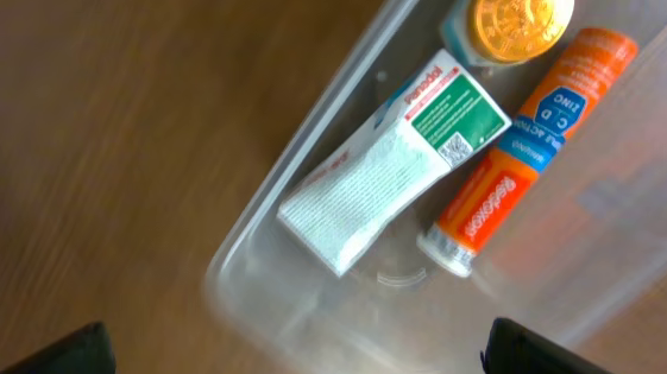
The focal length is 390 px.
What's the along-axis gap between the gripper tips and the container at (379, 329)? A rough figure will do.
Approximately 0.14m.
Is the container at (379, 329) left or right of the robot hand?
Right.
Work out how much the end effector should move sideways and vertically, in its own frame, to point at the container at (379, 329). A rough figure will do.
0.05m right, 0.13m down.
